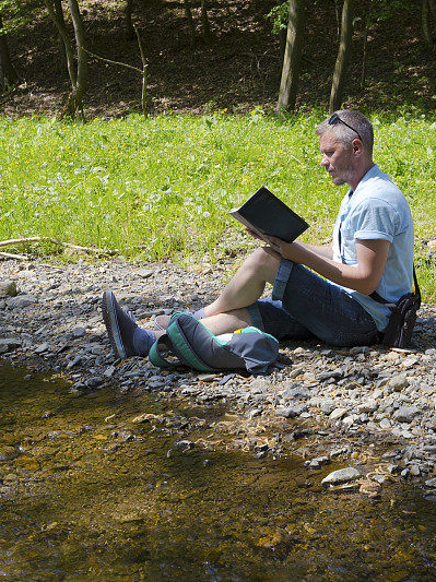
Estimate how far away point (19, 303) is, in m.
6.340
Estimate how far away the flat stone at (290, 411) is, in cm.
393.2
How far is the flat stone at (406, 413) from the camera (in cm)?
379.7
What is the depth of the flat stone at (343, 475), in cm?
319.7
